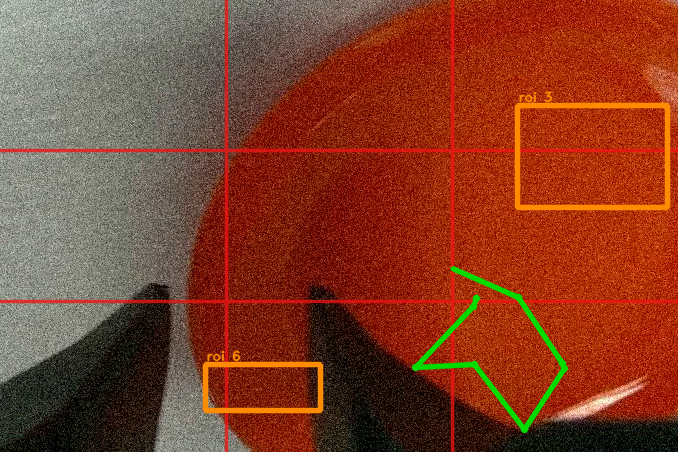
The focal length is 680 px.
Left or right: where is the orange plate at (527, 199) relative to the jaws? right
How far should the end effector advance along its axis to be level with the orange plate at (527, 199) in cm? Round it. 3 cm
